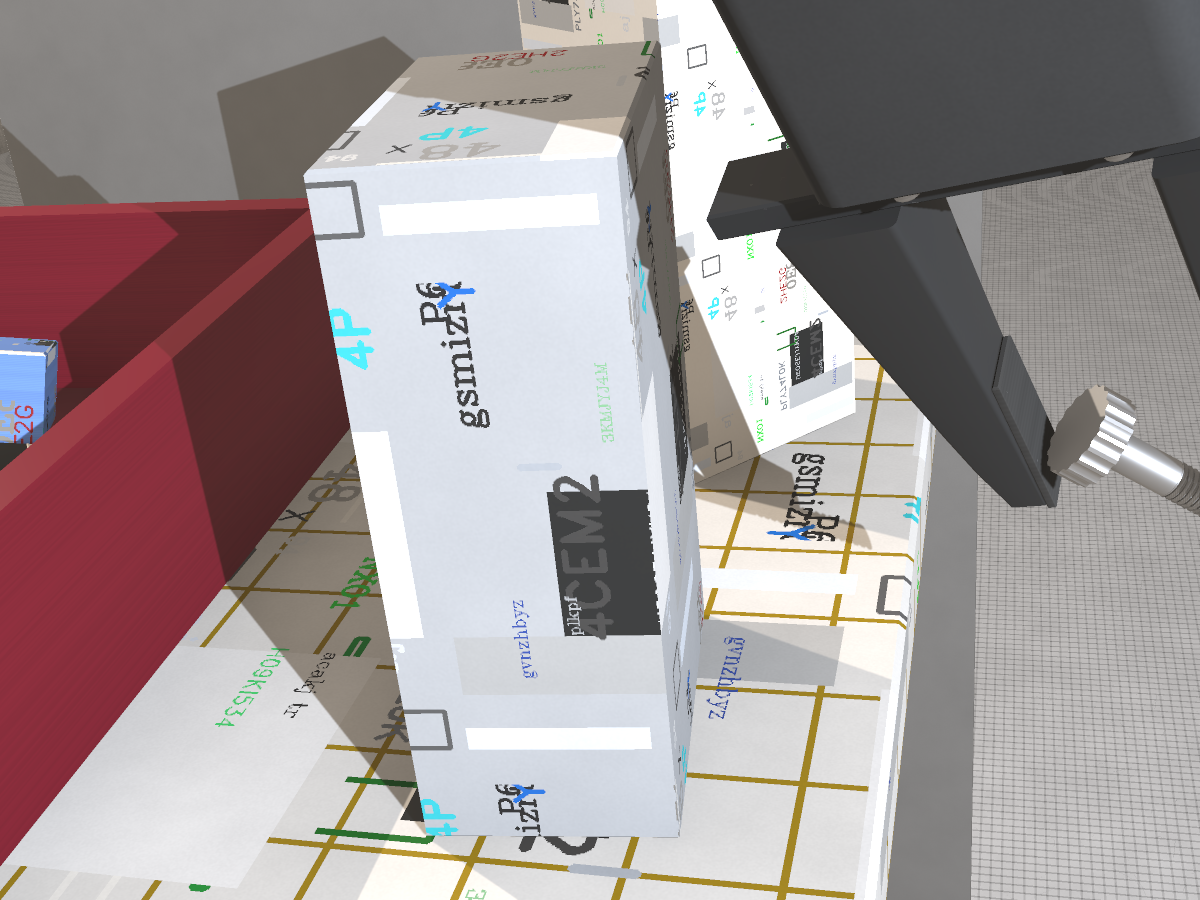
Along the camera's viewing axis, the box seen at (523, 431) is 30.2cm out.
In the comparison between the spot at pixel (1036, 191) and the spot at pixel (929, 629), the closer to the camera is the spot at pixel (929, 629).
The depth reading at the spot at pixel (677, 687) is 34.9cm.
